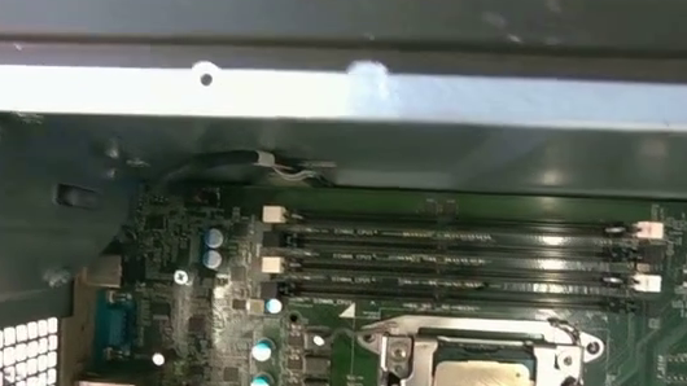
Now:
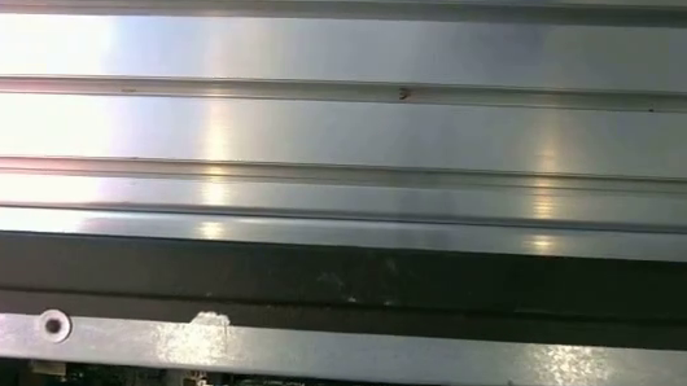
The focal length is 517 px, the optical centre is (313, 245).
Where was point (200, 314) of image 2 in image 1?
[355, 63]
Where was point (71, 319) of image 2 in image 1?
[223, 72]
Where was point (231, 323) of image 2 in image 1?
[388, 71]
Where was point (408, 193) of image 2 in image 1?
hidden
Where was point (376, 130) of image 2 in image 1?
hidden
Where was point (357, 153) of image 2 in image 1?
hidden
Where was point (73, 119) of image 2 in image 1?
hidden
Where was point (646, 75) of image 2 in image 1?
out of view
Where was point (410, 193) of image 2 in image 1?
hidden
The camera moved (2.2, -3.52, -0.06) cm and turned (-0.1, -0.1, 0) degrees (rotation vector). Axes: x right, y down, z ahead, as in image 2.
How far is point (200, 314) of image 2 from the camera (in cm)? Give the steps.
In image 1: (355, 63)
Lens distortion: small
Corrected for the turn = (355, 63) rotated by (0.1, 0.1, 0) degrees = (356, 62)
Shift in y = 62 − 314 = -252 px
Pixels from centre = 62 − 245 = -183 px
Depth = (focal length × move down − pixels from centre × move ahead) ÷ shift = (517 × (-3.52) − (-183) × (-0.06)) ÷ (-252) = (-1819.84 − 10.98) ÷ (-252) = -1830.82 ÷ (-252) = 7.3 cm
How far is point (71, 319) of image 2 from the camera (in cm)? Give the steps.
In image 1: (223, 72)
Lens distortion: small
Corrected for the turn = (223, 72) rotated by (0.1, 0.1, 0) degrees = (224, 71)
Shift in y = 71 − 319 = -248 px
Pixels from centre = 71 − 245 = -174 px
Depth = (focal length × move down − pixels from centre × move ahead) ÷ shift = (517 × (-3.52) − (-174) × (-0.06)) ÷ (-248) = (-1819.84 − 10.44) ÷ (-248) = -1830.28 ÷ (-248) = 7.4 cm
